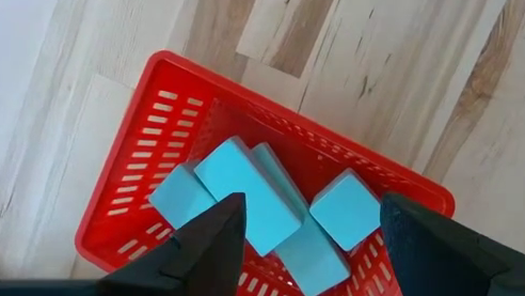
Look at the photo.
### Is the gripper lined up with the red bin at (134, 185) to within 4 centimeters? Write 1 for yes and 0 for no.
0

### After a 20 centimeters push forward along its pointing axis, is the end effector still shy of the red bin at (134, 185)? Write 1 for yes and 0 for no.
0

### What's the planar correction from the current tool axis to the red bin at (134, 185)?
left by 9.4 centimeters; down by 2.8 centimeters

